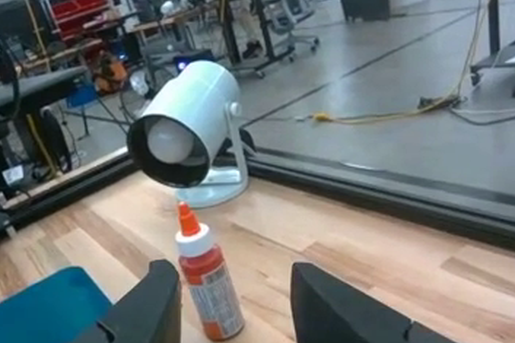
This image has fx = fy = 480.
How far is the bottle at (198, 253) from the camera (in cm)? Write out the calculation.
Real span ≈ 11.9 cm
Opposite edges: (181, 202), (227, 337)
Apparent span = √((227 - 181)² + (337 - 202)²) = 143 px
Depth = focal length · real span / apparent span = 480 · 11.9 / 143 = 39.9 cm
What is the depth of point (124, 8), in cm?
416.2
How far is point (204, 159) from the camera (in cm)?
58.4
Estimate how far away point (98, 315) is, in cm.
40.6
